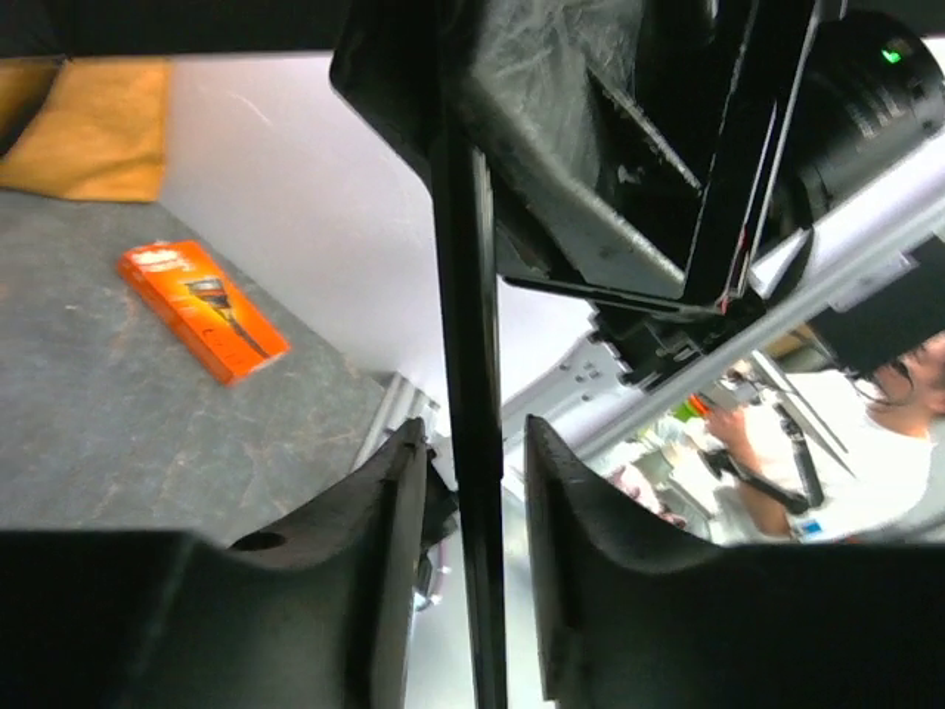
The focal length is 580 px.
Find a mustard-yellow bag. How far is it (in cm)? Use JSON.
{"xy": [89, 126], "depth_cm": 59.4}
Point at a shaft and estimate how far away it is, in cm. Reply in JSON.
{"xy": [470, 296], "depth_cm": 9.6}
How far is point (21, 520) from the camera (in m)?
0.413
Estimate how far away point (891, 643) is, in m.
0.030
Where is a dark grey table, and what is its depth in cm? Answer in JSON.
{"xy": [89, 429], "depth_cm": 48.8}
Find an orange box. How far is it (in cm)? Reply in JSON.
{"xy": [204, 307], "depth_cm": 64.3}
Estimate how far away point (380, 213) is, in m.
0.762
